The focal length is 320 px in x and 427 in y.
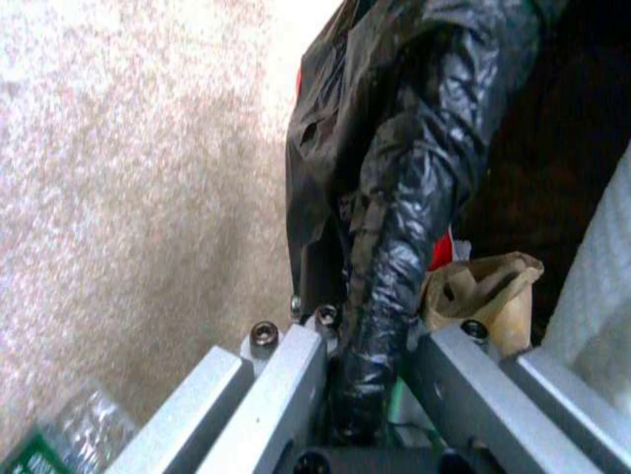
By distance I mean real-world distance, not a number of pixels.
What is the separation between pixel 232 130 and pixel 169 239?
0.398 feet

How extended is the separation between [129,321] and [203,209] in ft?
0.330

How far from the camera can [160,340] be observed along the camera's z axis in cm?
26.3

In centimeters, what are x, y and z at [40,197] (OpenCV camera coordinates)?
(-22.1, -2.3, 25.5)

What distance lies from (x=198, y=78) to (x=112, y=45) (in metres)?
0.083

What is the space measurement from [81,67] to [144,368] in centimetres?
22.2

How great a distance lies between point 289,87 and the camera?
0.421 m

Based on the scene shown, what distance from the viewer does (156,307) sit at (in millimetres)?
270

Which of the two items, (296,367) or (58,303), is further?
(58,303)

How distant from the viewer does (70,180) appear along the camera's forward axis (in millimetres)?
268

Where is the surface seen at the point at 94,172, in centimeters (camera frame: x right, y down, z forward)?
(-19.3, -4.1, 27.9)

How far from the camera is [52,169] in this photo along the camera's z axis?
0.265 metres

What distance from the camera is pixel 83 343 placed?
0.785ft

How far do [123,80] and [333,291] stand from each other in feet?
1.004

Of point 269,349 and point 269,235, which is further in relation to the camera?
point 269,235

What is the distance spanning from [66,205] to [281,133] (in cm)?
22.3

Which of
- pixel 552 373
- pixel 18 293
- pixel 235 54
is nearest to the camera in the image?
pixel 552 373

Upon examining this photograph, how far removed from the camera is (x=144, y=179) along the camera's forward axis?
0.298 metres

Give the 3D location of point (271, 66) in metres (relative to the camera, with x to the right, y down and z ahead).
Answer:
(-0.057, -0.165, 0.418)

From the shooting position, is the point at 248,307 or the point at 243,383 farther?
the point at 248,307

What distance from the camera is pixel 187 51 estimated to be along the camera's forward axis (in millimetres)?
363

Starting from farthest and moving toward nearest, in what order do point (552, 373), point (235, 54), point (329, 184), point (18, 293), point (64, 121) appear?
point (235, 54) > point (64, 121) > point (18, 293) > point (329, 184) > point (552, 373)

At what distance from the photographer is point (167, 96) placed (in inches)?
13.17
